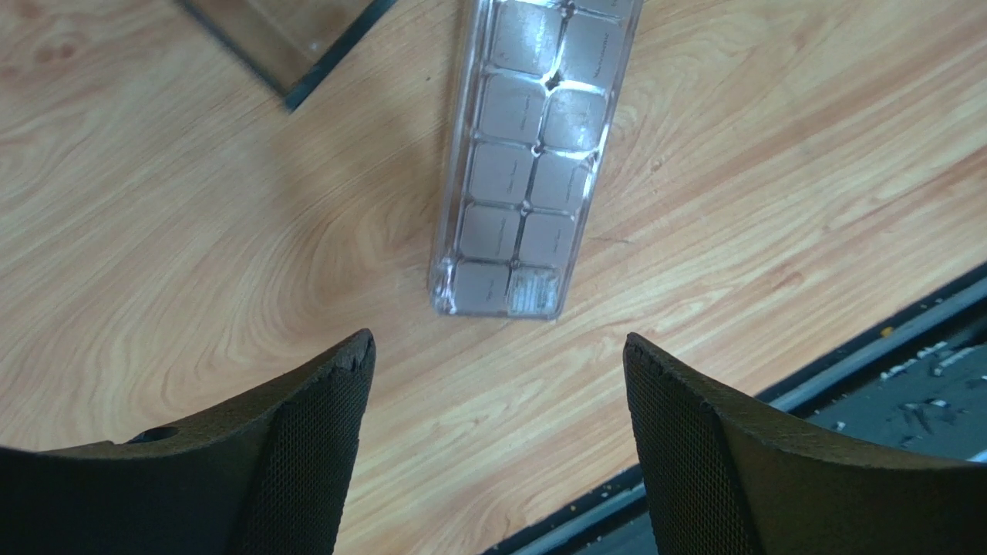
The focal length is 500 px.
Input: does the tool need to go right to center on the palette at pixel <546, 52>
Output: yes
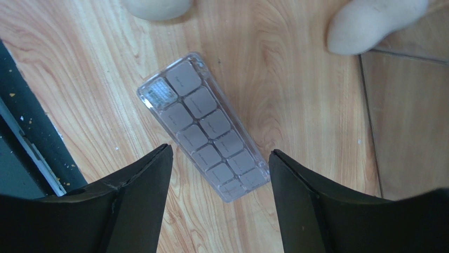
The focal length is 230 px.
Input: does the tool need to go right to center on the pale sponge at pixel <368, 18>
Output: yes
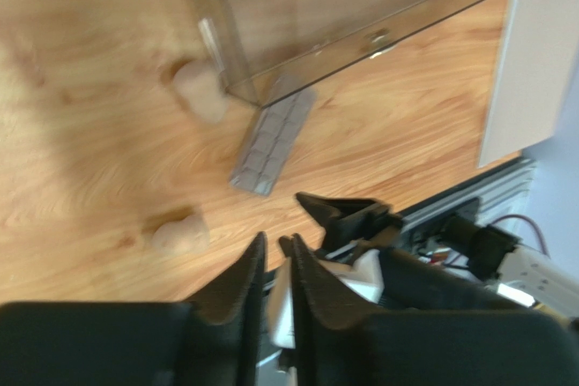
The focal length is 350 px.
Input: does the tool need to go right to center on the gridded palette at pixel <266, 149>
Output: no
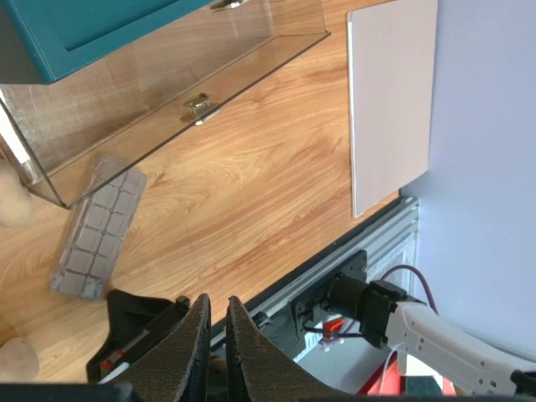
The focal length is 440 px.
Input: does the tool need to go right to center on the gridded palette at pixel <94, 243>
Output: no
